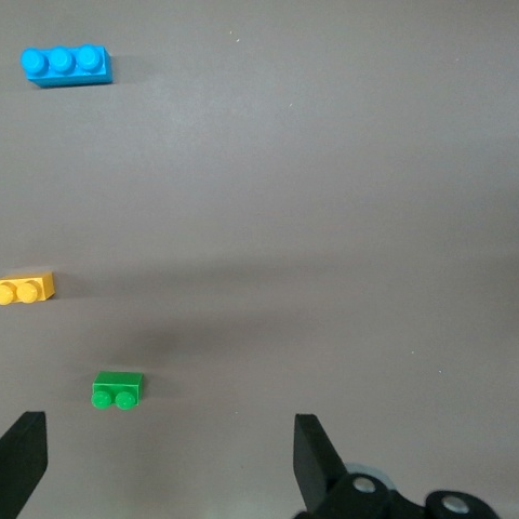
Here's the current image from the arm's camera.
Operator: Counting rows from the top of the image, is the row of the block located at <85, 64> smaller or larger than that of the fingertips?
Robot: smaller
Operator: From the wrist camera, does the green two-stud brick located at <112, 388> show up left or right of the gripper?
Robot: left
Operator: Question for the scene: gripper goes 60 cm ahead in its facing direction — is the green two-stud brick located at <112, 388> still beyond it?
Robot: no
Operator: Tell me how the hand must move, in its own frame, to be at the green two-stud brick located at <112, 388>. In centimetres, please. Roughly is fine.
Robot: left: 11, down: 14 and forward: 39
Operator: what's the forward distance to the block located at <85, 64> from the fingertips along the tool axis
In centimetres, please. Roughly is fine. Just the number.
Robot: 34
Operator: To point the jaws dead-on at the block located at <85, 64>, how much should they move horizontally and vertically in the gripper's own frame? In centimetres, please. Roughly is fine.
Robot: left: 12 and up: 26
